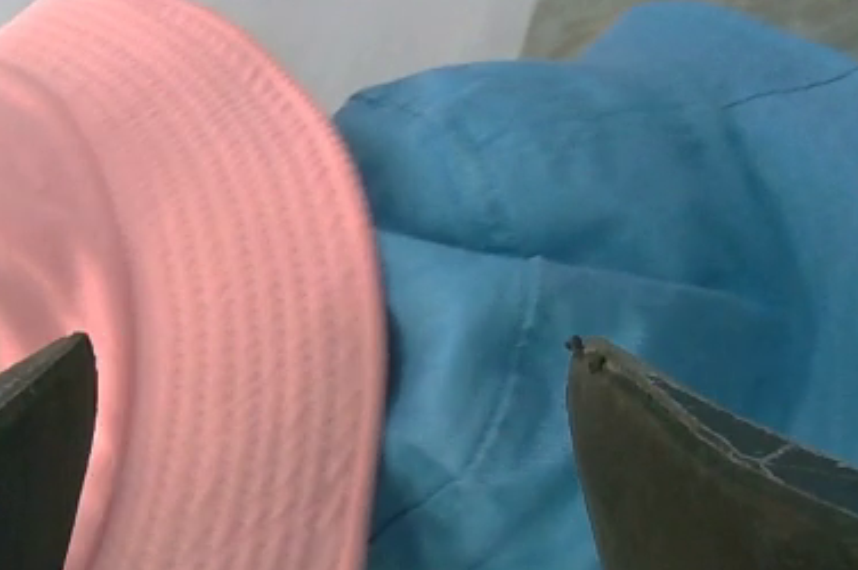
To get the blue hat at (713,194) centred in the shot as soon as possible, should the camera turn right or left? right
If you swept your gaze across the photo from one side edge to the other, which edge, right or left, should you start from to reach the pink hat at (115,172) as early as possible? left
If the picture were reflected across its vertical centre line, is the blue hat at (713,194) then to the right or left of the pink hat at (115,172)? left
